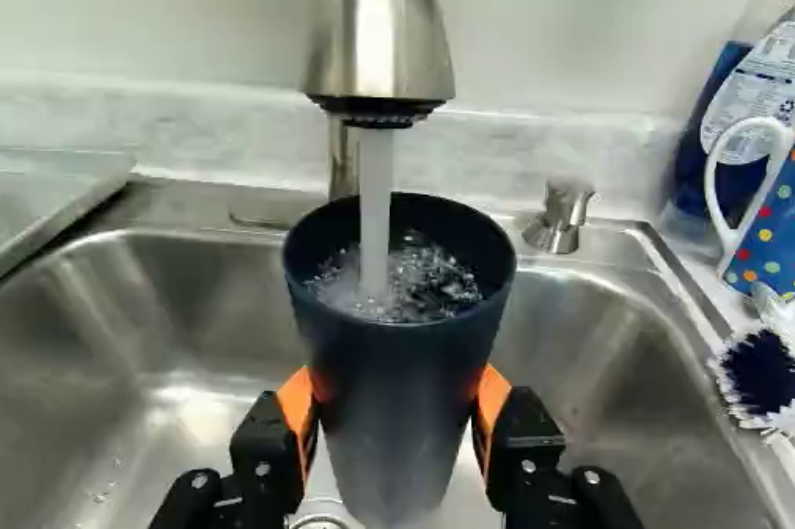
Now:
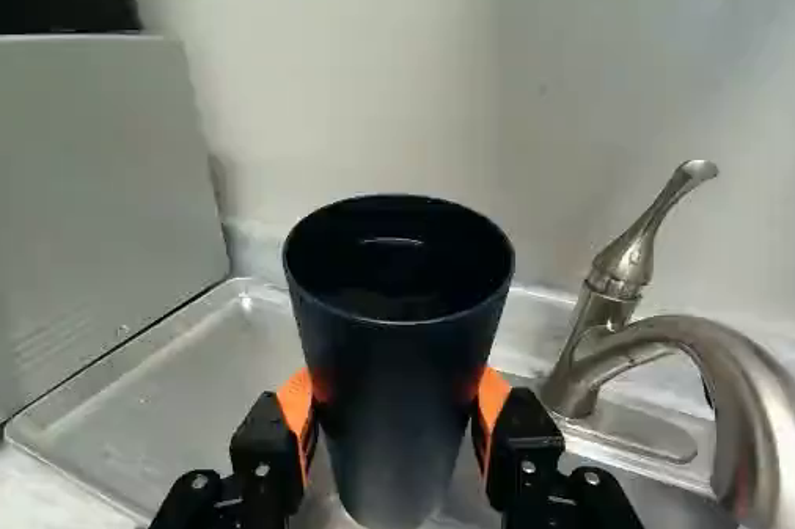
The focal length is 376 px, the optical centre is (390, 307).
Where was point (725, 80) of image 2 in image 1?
out of view
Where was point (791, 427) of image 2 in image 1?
out of view
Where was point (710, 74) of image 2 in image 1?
out of view
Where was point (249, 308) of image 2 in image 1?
out of view
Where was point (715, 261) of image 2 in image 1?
[487, 20]
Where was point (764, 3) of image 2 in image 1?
out of view
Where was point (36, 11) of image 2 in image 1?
out of view
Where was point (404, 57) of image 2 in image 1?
out of view
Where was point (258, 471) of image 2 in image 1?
on the gripper
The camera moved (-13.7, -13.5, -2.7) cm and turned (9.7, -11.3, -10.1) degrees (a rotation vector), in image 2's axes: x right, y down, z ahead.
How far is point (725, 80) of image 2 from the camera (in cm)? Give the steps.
Match in image 1: out of view, so can't triangulate
Depth by eye ≈ 31.6 cm
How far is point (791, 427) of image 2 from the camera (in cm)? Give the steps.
Match in image 1: out of view, so can't triangulate
Depth by eye ≈ 15.8 cm
